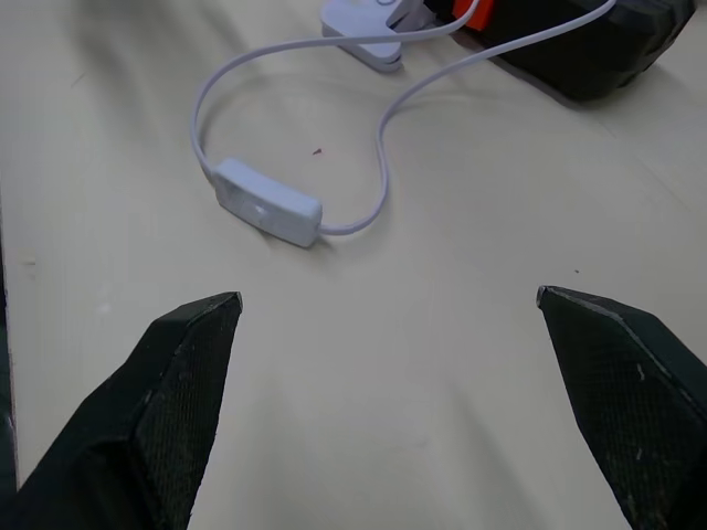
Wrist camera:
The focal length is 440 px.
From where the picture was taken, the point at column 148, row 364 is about 66 millimetres away.
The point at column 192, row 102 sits 268 millimetres from the camera.
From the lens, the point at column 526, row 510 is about 169 millimetres away.
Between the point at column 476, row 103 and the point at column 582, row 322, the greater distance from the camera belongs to the point at column 476, row 103.
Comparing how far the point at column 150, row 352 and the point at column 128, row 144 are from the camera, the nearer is the point at column 150, row 352.
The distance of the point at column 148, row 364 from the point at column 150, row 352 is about 3 millimetres.
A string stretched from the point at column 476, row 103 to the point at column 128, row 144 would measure 235 millimetres.
